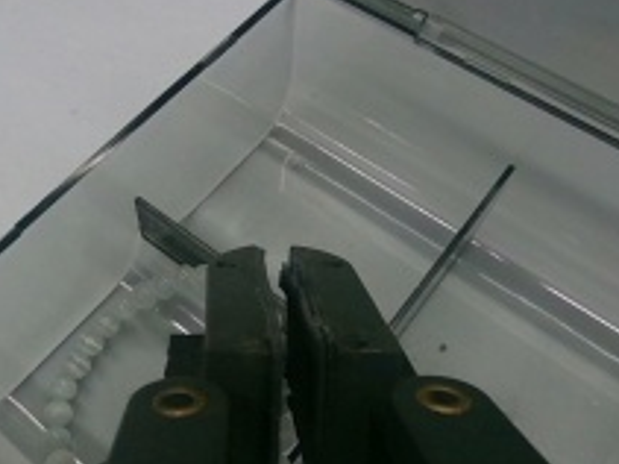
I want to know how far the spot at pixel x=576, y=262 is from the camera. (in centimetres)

16.5

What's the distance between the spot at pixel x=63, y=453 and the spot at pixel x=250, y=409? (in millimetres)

76

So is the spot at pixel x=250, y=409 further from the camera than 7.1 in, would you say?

No

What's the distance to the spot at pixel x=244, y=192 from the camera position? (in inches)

6.7

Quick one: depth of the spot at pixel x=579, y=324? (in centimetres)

15.8

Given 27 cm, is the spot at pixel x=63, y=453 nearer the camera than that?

Yes

